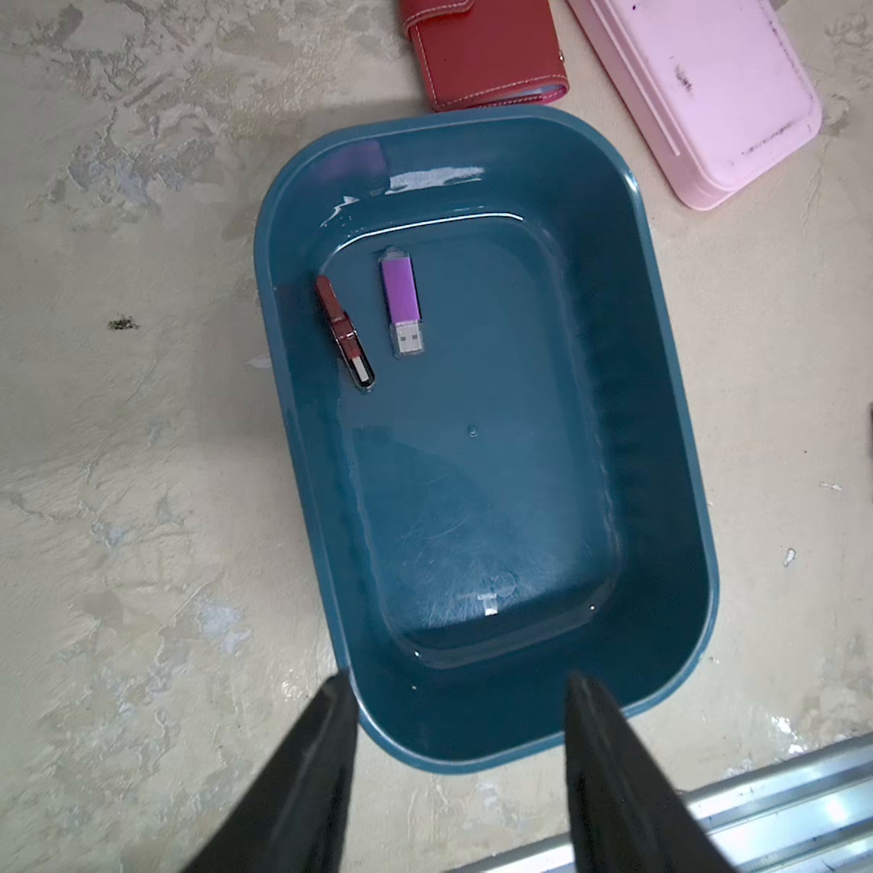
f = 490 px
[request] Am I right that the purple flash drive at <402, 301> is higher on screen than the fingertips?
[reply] Yes
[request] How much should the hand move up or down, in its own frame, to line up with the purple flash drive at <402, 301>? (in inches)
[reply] Up: 1.1 in
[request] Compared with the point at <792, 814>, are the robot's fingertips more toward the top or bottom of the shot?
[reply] Top
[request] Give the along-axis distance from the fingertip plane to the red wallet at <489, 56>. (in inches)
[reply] 9.5 in
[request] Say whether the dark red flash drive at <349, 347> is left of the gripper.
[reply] Yes
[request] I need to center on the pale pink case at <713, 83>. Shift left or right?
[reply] Right
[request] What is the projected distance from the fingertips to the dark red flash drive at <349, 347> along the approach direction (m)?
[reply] 0.163 m
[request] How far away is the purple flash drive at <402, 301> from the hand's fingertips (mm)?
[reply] 192 mm
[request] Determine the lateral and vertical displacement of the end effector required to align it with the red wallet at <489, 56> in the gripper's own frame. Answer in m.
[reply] Right: 0.010 m; up: 0.133 m
